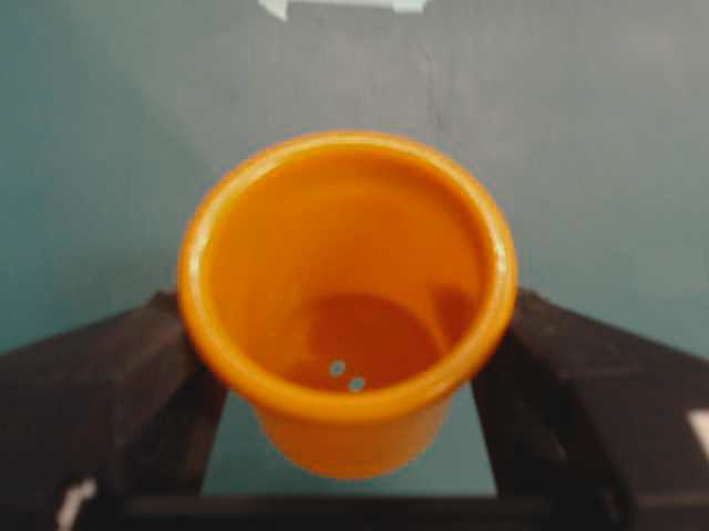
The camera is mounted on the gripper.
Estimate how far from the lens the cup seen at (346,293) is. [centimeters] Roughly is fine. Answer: Its depth is about 16 centimeters.
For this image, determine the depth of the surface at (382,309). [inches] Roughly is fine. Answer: Depth: 6 inches.
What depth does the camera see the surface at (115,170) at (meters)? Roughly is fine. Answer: I'd say 0.24 meters.
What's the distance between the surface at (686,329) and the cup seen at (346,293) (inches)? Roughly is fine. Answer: ~5 inches
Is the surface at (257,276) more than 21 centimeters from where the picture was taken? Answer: nope
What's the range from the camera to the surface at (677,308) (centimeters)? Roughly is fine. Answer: The surface at (677,308) sits about 22 centimeters away.
